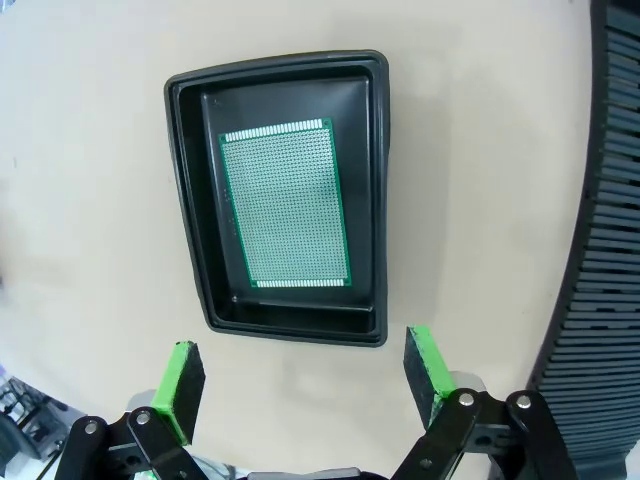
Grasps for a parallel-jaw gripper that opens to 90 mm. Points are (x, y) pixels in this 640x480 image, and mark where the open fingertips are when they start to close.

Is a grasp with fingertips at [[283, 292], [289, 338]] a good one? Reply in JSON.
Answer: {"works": true}

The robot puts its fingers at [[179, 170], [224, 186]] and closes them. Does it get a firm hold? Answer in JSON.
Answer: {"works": true}

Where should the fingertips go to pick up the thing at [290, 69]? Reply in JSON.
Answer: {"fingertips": [[313, 205], [404, 207]]}

